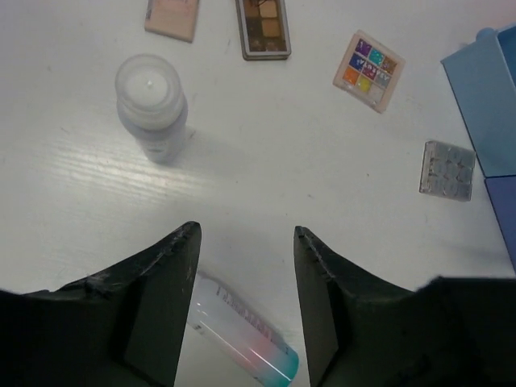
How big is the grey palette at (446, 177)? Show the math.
True size ≈ 6.5 cm
Opposite edges: (444, 196), (451, 145)
Size in the image = sqrt((451 - 444)^2 + (196 - 145)^2) = 51 px
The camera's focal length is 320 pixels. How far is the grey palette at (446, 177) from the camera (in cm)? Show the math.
Distance from the camera = focal length * true size / size in the image = 320 * 6.5 / 51 = 40.8 cm
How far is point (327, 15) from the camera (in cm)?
36.2
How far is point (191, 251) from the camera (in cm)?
13.3
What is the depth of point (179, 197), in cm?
31.6
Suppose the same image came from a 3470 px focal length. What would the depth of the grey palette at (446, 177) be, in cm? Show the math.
Distance from the camera = focal length * true size / size in the image = 3470 * 6.5 / 51 = 442.3 cm
